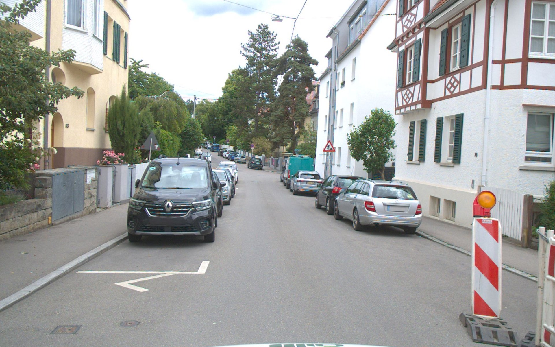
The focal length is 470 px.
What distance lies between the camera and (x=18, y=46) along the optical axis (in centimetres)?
715

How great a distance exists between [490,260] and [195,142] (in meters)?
37.2

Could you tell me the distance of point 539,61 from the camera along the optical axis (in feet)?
44.6

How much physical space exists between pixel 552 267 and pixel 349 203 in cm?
1040

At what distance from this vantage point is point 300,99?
63.6 meters

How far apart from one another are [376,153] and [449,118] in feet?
30.4

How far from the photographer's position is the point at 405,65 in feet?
66.4

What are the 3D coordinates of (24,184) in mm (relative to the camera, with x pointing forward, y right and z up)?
(10112, -5576, -290)

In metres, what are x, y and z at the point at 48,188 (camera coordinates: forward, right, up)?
(10.41, -5.21, -0.38)

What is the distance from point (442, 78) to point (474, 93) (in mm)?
2759

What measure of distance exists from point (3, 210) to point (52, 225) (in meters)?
2.21

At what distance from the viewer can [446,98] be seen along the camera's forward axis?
662 inches

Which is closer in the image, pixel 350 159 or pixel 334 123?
pixel 350 159

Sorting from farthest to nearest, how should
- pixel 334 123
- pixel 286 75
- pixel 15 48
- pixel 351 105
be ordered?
pixel 286 75, pixel 334 123, pixel 351 105, pixel 15 48

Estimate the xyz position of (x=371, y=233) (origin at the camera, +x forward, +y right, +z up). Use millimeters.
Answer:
(12807, 2465, -1647)

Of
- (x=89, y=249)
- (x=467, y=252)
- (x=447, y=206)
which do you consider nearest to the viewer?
(x=89, y=249)

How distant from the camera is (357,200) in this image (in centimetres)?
1345

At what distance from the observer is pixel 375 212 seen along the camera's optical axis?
12545 millimetres

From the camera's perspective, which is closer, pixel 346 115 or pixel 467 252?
pixel 467 252

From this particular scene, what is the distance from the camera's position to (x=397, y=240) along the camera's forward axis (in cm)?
1165

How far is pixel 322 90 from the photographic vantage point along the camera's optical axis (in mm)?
44307

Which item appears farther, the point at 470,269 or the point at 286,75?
the point at 286,75

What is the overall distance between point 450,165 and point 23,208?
12.7 meters
